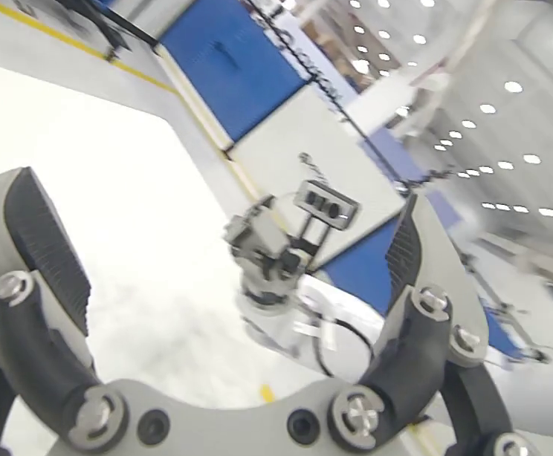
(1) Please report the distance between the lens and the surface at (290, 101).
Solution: It's roughly 301 centimeters from the lens.
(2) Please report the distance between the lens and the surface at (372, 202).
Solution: It's roughly 290 centimeters from the lens.
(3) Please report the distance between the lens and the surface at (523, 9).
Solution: It's roughly 378 centimeters from the lens.
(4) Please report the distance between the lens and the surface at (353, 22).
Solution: It's roughly 544 centimeters from the lens.
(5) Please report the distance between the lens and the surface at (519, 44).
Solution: It's roughly 417 centimeters from the lens.
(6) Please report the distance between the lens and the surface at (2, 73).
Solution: It's roughly 43 centimeters from the lens.
